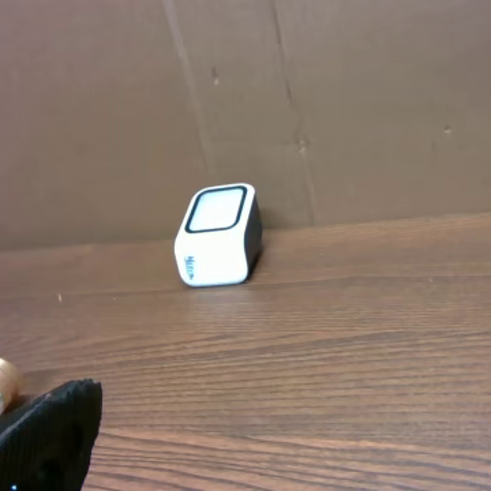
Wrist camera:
Query: For alignment with the white barcode scanner near x=218, y=243, what lateral step should the arm take?
A: 4.3 in left
B: 4.3 in right
Result: A
Query: Is the gripper going to be short of the white barcode scanner near x=218, y=243 even after moving 12 in in the direction it points?
A: No
B: Yes
Result: B
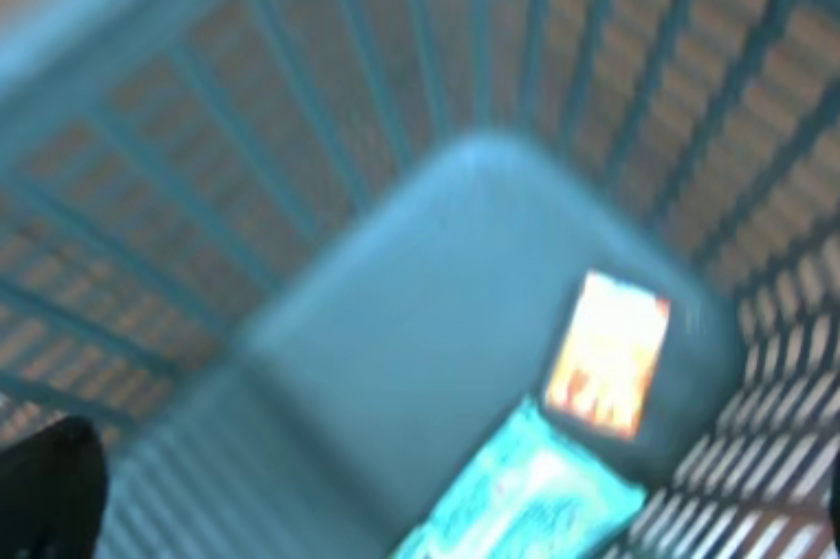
Query: For alignment with the teal packet near x=535, y=502, what lateral step should the arm take?
A: 1.6 in left
B: 1.6 in right
Result: B
Query: Is the gripper going to be short of the teal packet near x=535, y=502 even after moving 4 in in the direction it points?
A: Yes
B: No
Result: A
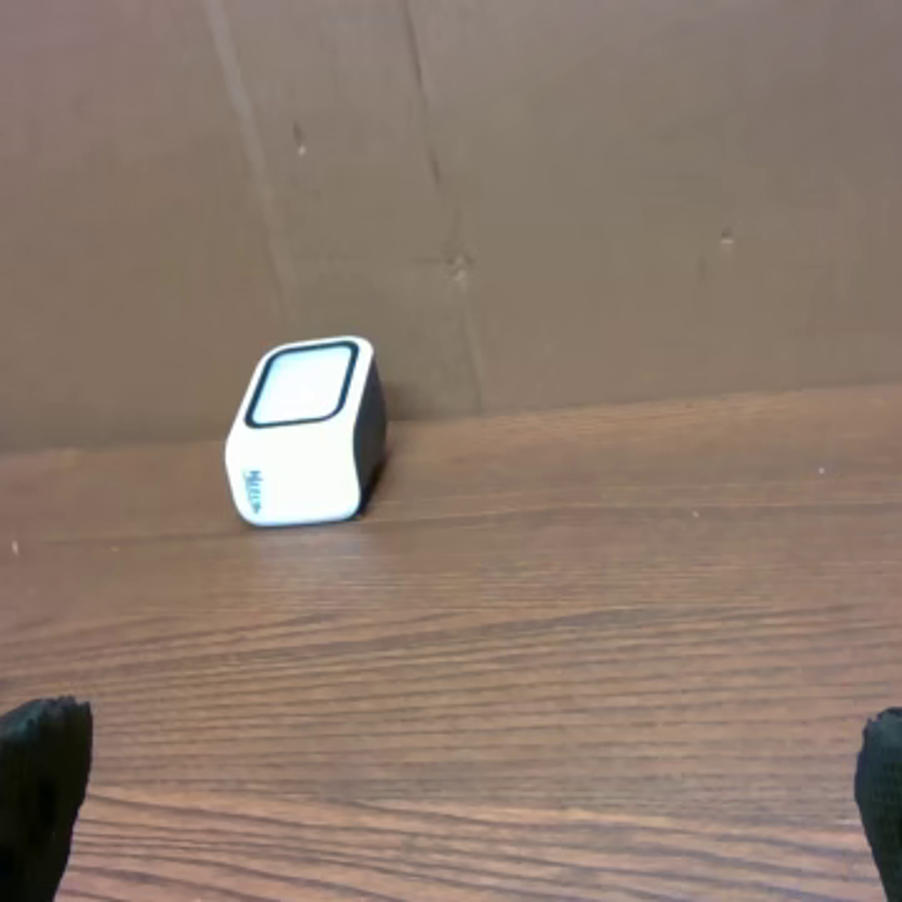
Query: For alignment with the white barcode scanner near x=306, y=442, what lateral step should the arm take?
A: 4.3 in left
B: 4.3 in right
Result: A
Query: Is the gripper going to be short of the white barcode scanner near x=306, y=442 even after moving 9 in in the direction it points?
A: No
B: Yes
Result: B
